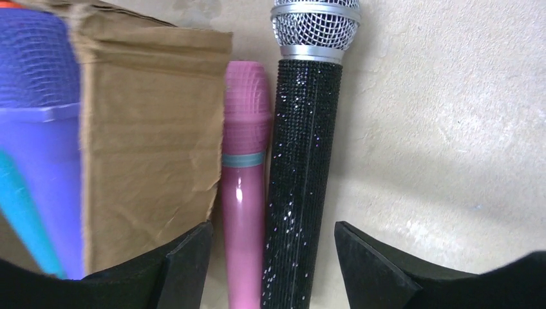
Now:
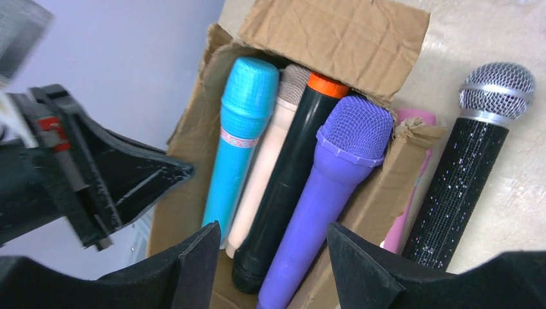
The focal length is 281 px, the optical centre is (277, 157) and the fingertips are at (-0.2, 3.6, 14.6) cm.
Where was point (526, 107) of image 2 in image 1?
[353, 29]
